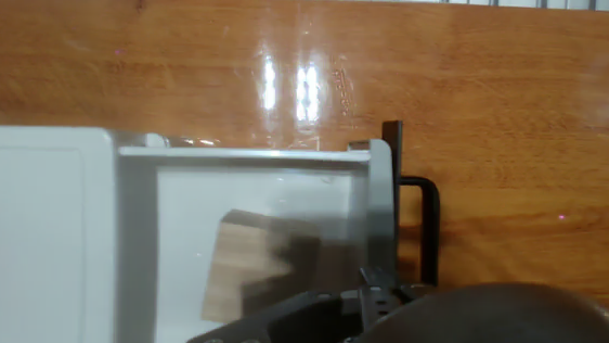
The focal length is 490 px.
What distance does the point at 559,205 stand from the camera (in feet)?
1.486

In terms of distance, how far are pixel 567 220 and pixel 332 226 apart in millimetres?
244

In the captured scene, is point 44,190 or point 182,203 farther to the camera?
point 182,203

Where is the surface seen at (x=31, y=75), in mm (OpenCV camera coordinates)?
(-244, -86, 436)

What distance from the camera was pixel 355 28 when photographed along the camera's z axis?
442 millimetres

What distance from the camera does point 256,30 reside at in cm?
43.9

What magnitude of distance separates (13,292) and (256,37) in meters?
0.286

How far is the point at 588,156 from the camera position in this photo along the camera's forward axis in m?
0.452

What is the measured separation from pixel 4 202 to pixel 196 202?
0.123 m

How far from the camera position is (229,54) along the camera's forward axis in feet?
1.441

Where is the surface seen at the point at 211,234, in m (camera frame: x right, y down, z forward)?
(-0.065, 0.044, 0.341)

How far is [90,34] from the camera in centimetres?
43.6

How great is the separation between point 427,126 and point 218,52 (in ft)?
0.658

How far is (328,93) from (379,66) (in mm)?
52

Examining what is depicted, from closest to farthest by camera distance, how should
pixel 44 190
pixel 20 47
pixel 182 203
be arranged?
pixel 44 190 < pixel 182 203 < pixel 20 47

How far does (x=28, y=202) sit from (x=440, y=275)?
34.4cm

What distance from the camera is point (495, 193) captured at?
1.478ft

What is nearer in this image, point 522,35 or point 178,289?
point 178,289

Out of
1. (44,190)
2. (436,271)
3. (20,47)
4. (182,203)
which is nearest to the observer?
(44,190)

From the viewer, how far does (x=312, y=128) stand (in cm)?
44.4

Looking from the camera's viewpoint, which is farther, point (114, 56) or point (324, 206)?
point (114, 56)

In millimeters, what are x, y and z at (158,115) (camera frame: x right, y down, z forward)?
(-132, -50, 440)

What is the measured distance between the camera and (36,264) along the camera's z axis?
24.2 cm
